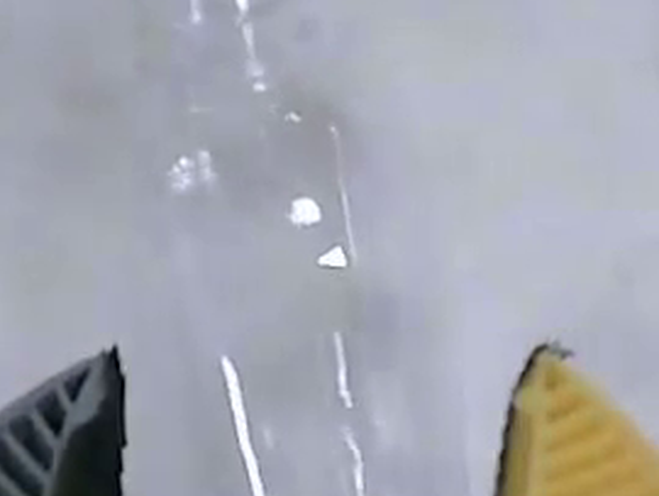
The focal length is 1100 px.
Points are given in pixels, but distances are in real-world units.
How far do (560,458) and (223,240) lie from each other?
6.7cm

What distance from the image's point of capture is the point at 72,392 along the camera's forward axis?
0.117 m

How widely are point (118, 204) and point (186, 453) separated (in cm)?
4.7

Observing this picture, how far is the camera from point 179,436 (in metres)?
0.178

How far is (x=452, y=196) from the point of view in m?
0.163

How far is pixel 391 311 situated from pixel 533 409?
55mm

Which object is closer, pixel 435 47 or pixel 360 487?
pixel 435 47

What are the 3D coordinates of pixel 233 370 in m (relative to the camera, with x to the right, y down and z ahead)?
(-0.015, 0.019, 0.173)

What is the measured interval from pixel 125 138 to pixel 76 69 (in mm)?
12

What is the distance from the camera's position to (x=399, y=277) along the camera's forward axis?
16.9cm

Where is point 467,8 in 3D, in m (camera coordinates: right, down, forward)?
(0.018, -0.032, 0.149)

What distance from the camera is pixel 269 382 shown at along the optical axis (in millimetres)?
176

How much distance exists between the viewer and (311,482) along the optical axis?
187mm

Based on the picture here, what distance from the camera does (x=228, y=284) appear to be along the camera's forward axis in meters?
0.165

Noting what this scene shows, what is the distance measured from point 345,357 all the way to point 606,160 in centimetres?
4.9

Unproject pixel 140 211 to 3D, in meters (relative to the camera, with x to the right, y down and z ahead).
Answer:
(-0.027, -0.005, 0.157)

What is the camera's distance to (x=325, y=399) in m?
0.179

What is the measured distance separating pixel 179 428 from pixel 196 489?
0.044ft

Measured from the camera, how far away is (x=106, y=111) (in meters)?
0.149
